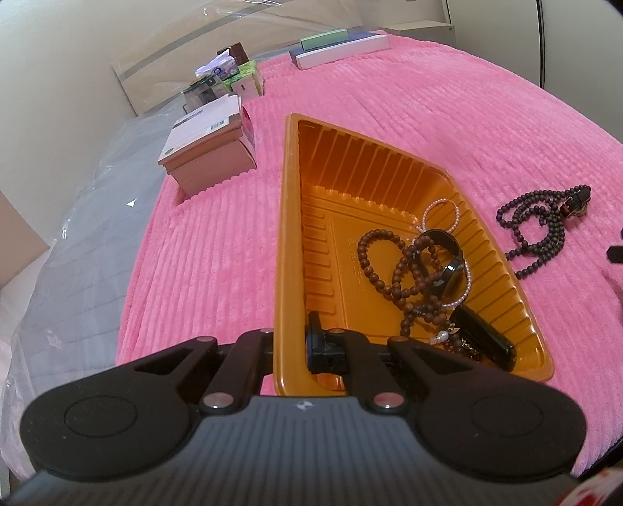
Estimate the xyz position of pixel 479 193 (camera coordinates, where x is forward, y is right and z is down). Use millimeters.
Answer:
(311, 218, -75)

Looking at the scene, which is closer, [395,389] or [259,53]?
[395,389]

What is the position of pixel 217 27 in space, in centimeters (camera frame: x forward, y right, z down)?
(128.3, -52.9, -135.4)

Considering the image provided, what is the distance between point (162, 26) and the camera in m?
1.19

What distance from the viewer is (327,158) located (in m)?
0.28

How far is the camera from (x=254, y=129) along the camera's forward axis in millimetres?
624

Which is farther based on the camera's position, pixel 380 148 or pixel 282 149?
pixel 282 149

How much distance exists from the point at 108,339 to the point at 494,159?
64.9 centimetres

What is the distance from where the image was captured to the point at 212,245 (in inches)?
15.94

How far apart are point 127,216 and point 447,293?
653mm

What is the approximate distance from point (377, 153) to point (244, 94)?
67.1 centimetres

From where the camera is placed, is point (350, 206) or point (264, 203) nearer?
point (350, 206)

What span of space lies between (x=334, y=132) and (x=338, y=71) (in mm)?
670

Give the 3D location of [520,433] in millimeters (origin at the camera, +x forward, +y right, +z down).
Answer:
(40, 47, 39)

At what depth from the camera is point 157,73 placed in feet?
4.52

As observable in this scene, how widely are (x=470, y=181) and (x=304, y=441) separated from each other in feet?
1.24

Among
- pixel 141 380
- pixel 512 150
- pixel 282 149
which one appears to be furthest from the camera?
pixel 282 149

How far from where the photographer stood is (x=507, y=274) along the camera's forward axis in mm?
201

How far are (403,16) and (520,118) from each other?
5.695 ft

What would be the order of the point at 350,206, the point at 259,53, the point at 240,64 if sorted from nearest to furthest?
the point at 350,206, the point at 240,64, the point at 259,53

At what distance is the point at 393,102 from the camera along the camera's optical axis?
20.77 inches

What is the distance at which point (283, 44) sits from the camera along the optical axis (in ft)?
4.61

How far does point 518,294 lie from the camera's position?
0.606 ft
